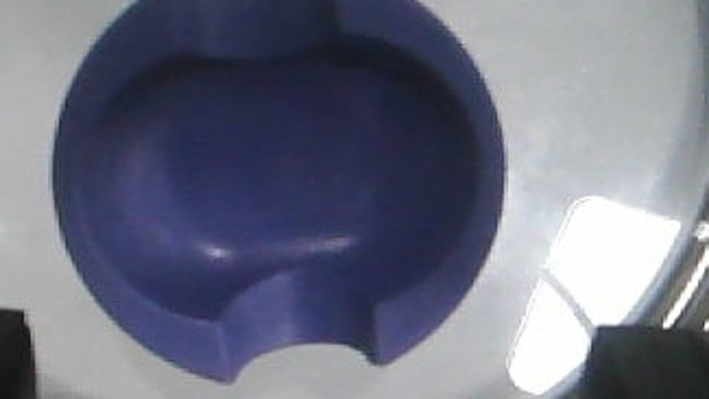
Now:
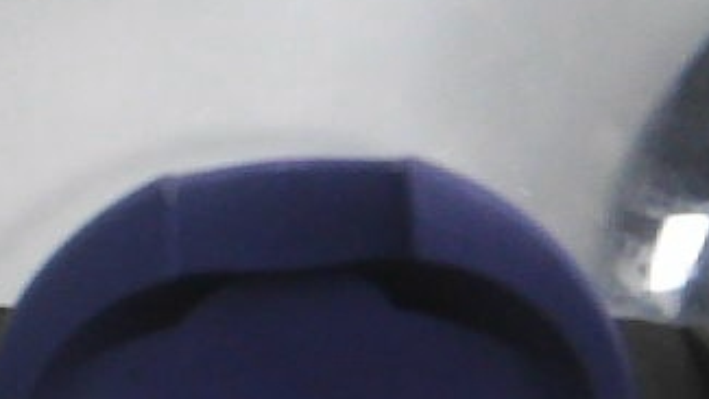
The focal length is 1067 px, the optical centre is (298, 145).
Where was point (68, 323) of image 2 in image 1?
on the gripper
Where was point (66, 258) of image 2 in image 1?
on the gripper
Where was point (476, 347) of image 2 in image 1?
on the gripper
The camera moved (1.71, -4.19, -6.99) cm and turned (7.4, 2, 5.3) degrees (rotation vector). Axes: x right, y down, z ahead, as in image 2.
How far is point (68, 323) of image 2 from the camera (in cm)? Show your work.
In image 1: it moves with the camera, so can't triangulate
Depth by eye ≈ 8.1 cm
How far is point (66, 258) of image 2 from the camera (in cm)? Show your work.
In image 1: it moves with the camera, so can't triangulate
Depth by eye ≈ 8.1 cm
